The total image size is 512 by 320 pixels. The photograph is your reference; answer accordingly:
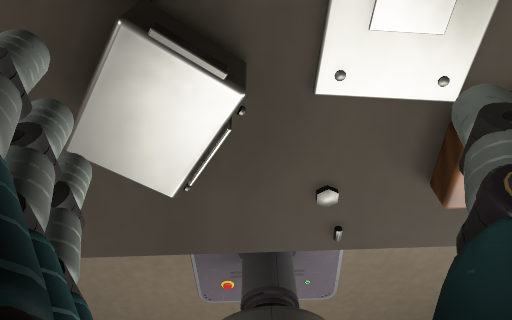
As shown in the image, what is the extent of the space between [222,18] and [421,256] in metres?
1.692

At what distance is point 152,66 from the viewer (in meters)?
0.302

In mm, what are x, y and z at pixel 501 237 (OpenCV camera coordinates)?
(72, 23, 107)

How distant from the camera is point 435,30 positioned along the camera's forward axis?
351 millimetres

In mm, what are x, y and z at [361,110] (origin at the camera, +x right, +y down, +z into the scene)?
(119, -56, 413)

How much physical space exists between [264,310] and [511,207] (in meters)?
0.829

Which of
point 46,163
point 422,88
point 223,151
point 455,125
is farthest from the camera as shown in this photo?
point 223,151

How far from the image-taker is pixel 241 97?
1.049 ft

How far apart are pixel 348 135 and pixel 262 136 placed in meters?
0.102

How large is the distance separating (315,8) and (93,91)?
0.711ft

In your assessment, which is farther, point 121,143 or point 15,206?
point 121,143

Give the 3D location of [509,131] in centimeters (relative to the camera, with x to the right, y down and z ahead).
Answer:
(10.5, -1.2, 15.2)

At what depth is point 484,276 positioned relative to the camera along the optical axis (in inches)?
3.87

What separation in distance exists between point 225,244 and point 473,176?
1.417 ft

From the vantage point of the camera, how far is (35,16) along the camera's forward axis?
0.349m

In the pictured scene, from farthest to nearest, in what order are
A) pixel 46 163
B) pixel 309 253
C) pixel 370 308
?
pixel 370 308, pixel 309 253, pixel 46 163

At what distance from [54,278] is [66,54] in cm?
32.4

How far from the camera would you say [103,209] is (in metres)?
0.496

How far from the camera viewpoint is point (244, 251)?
550 mm

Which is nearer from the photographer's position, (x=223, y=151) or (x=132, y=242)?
(x=223, y=151)

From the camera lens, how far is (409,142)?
439 mm

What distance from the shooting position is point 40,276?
7.5 centimetres

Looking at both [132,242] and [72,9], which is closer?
[72,9]
